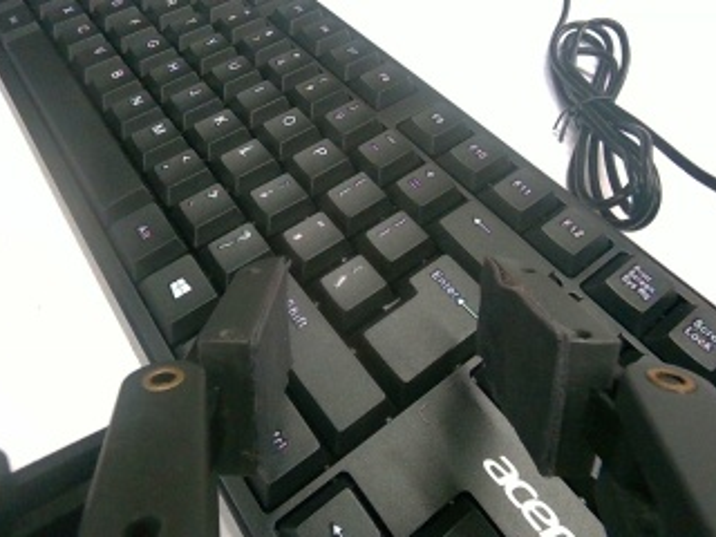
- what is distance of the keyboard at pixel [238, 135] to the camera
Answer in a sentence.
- The camera is 16.1 cm from the keyboard at pixel [238, 135].
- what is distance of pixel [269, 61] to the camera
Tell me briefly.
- 18.0 cm from the camera.
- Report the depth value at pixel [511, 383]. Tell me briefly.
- Maybe 8.5 cm.
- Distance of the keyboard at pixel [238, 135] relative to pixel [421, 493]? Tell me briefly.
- Best guess: 12.1 cm.
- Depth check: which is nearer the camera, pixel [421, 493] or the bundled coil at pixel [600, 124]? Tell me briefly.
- pixel [421, 493]
